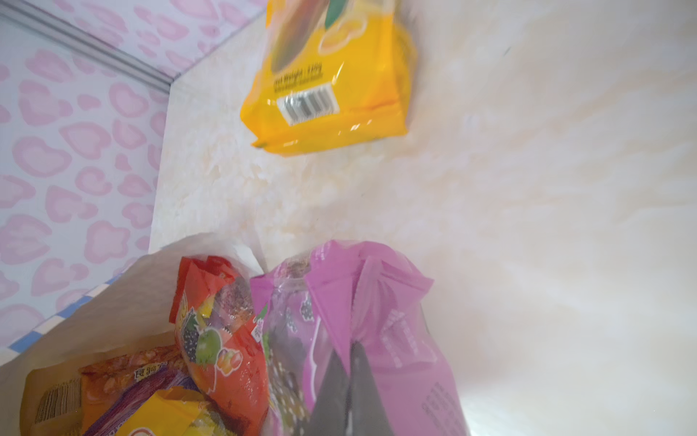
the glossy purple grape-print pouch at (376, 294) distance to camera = 101 mm
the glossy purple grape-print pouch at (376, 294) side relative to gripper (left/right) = Right
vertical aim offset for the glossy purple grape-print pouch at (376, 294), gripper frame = 16 mm up
